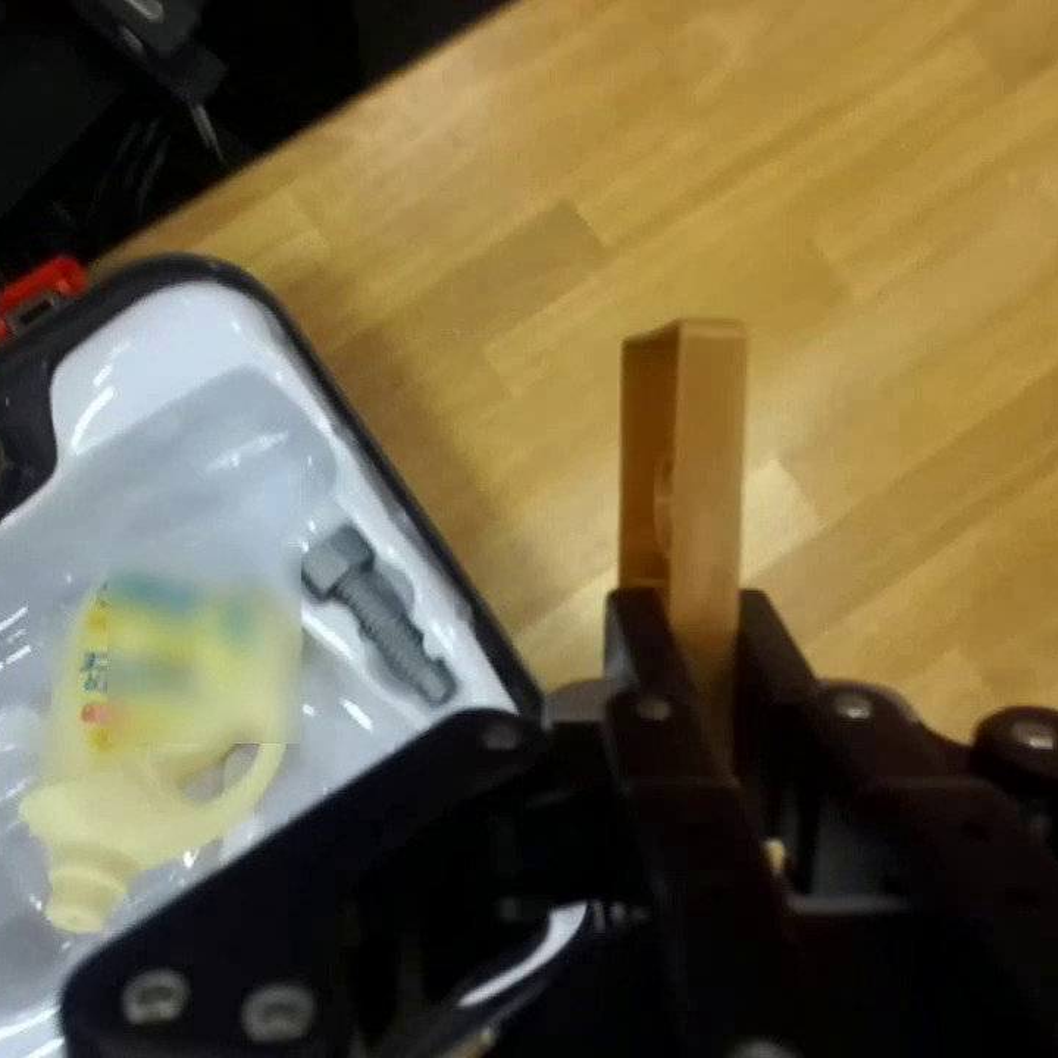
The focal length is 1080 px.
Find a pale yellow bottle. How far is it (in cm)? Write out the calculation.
Pixel: (177, 681)
Endpoints: (115, 906), (206, 588)
Apparent size = sqrt((206 - 115)**2 + (906 - 588)**2) = 331 px
Physical size ~ 8.5 cm
Distance from the camera = focal length * physical size / apparent size = 1080 * 8.5 / 331 = 27.7 cm
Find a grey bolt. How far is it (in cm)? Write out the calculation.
Pixel: (346, 582)
Endpoints: (320, 539), (420, 695)
Apparent size = sqrt((420 - 320)**2 + (695 - 539)**2) = 185 px
Physical size ~ 5.1 cm
Distance from the camera = focal length * physical size / apparent size = 1080 * 5.1 / 185 = 29.8 cm
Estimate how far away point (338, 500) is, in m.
0.30
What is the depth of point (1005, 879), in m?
0.09
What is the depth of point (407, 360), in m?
0.35
